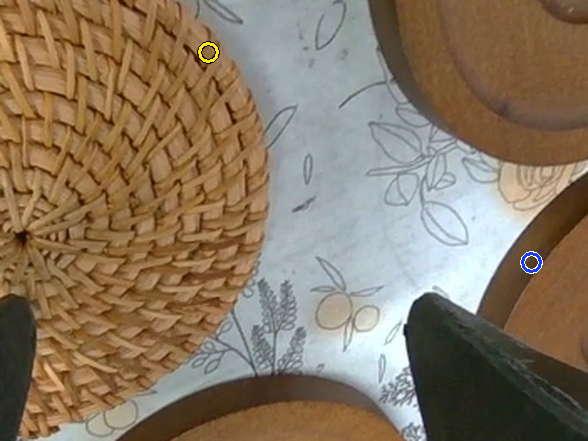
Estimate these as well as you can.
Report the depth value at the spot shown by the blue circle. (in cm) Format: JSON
{"result_cm": 20.5}
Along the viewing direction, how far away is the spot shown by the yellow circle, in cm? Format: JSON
{"result_cm": 14.2}
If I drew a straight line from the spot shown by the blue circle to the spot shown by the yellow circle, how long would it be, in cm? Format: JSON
{"result_cm": 11.2}
